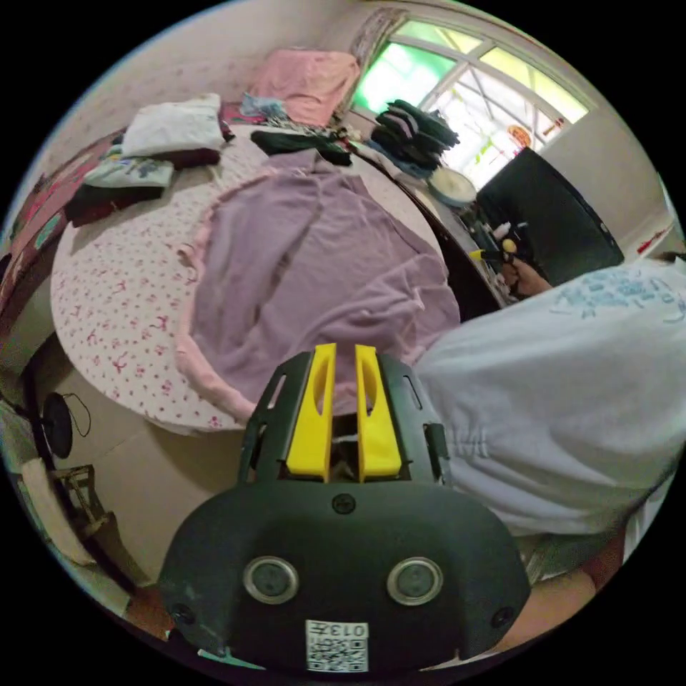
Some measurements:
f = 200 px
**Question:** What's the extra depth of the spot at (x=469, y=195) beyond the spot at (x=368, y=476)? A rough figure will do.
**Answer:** 842mm

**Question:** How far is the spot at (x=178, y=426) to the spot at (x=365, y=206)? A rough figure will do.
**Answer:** 677mm

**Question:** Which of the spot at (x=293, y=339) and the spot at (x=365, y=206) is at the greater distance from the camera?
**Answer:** the spot at (x=365, y=206)

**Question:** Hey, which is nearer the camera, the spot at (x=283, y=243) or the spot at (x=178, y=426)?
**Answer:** the spot at (x=178, y=426)

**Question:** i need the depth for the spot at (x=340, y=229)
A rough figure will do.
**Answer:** 440mm

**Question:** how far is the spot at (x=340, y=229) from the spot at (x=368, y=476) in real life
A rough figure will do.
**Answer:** 506mm

